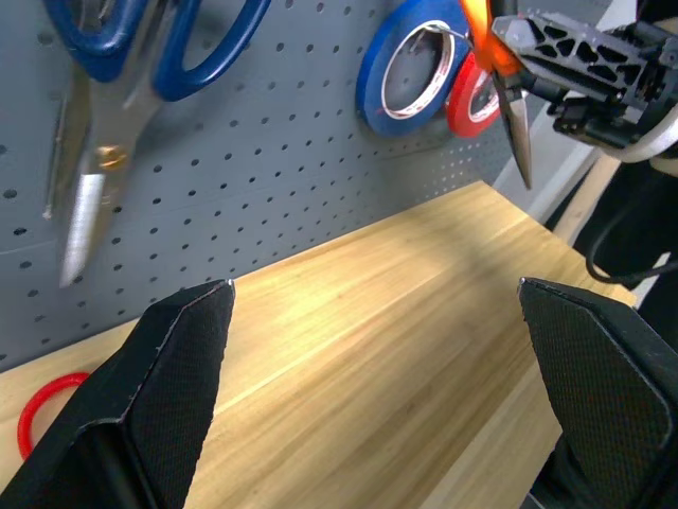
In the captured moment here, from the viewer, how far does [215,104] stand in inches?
9.61

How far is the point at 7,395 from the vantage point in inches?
10.00

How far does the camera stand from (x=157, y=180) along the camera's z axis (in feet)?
0.82

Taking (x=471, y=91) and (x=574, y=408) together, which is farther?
(x=471, y=91)

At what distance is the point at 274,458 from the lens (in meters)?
0.28

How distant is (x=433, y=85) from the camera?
0.38 metres

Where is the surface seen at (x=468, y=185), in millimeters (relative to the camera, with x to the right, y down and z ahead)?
(210, -114, 663)

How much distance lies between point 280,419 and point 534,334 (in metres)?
0.24

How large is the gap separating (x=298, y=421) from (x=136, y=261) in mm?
162

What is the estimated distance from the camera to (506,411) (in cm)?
37.1

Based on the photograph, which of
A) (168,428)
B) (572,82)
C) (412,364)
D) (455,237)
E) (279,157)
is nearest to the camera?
(168,428)

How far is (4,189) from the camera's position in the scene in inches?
7.37

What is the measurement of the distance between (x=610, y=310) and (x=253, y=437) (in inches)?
10.36

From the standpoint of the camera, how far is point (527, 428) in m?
0.37

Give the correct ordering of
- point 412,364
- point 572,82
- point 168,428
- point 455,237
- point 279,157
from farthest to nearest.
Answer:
point 455,237
point 412,364
point 279,157
point 572,82
point 168,428

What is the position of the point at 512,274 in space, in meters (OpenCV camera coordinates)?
(0.219, 0.023, 0.518)

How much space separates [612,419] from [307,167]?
0.30m

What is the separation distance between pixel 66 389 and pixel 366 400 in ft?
0.70

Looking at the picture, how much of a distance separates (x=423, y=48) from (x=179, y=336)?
34.4cm

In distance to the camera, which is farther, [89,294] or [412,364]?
[412,364]

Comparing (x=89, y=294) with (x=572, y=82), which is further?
(x=89, y=294)

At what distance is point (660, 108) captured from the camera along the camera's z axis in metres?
0.19

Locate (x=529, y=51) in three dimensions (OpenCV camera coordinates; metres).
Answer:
(0.090, -0.096, 0.192)
